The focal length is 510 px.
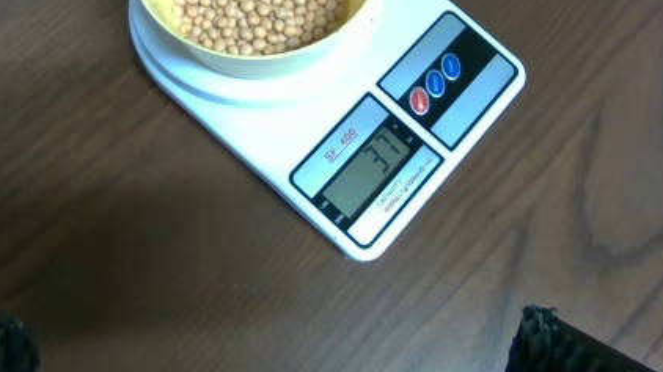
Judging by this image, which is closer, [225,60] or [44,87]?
[225,60]

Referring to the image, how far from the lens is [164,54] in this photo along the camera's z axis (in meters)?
0.253

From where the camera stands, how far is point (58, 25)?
296mm

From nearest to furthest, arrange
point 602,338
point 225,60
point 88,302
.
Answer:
point 225,60
point 88,302
point 602,338

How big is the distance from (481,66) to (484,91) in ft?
0.050

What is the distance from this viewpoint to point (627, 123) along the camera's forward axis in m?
0.315

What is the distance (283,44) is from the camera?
0.255m

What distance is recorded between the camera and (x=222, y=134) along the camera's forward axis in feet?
0.876

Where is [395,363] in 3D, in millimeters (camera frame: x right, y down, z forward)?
(31, 88, 261)

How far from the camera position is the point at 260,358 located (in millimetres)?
254

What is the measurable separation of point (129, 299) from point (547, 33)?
0.292 meters

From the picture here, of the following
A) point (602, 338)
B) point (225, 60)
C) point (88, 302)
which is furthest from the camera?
point (602, 338)

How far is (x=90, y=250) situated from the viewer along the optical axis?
25.9cm

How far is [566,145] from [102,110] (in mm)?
268

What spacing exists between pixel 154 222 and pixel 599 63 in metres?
0.281

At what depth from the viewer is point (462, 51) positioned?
0.297 meters

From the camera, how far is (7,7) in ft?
0.972

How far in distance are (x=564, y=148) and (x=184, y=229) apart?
0.219 metres

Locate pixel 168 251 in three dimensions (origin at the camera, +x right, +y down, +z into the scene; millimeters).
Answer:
(-86, 35, 264)

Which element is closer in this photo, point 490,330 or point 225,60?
point 225,60

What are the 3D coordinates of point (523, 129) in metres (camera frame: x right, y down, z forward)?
(0.110, -0.033, 0.307)

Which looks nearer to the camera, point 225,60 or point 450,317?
point 225,60

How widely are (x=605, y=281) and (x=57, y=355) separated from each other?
284 mm
